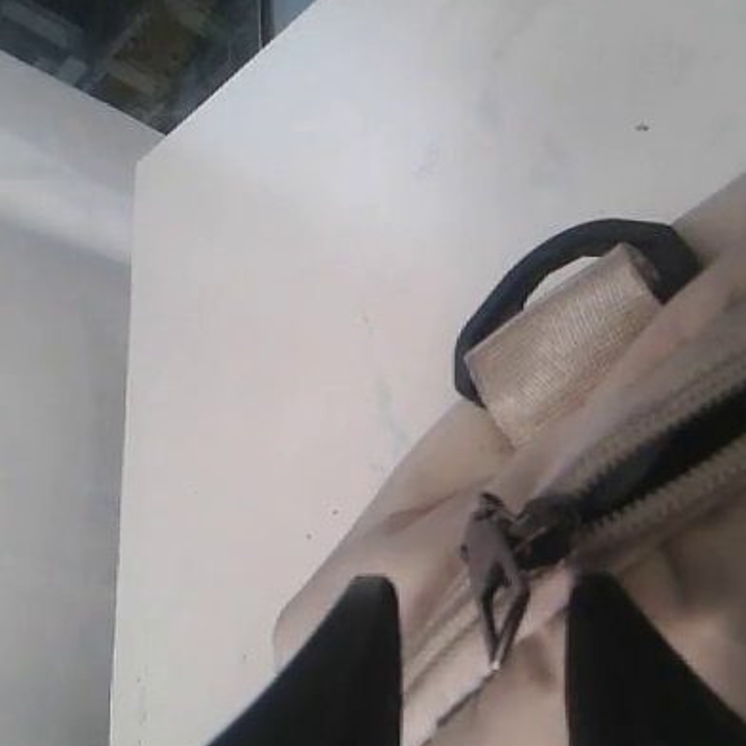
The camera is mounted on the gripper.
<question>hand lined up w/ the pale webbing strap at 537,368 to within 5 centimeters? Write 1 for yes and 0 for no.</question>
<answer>1</answer>
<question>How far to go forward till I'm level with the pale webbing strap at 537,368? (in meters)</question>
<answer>About 0.050 meters, forward only.</answer>
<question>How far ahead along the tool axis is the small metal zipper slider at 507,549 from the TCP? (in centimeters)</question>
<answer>Something like 0.6 centimeters.</answer>
